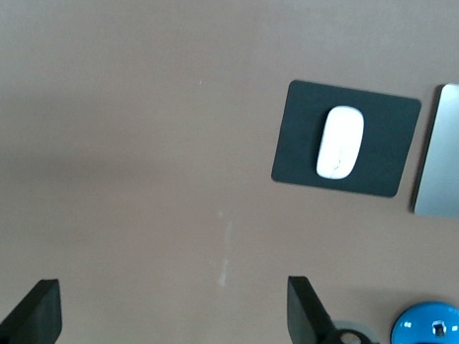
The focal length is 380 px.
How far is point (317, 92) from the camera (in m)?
0.58
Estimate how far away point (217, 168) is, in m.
0.61
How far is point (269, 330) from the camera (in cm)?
68.1
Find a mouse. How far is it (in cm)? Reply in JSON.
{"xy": [340, 144], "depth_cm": 58.5}
